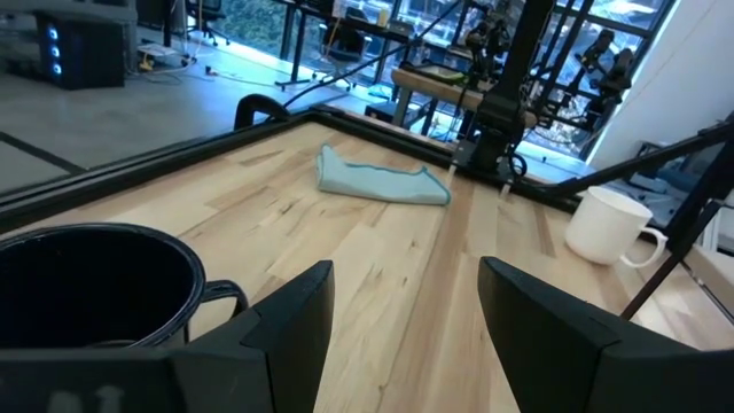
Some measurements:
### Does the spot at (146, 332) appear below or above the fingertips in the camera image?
below

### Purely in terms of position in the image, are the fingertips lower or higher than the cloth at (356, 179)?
lower

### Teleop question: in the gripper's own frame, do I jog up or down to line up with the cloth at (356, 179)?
down

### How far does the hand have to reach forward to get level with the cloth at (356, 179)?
around 16.7 inches

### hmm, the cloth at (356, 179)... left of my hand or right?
left

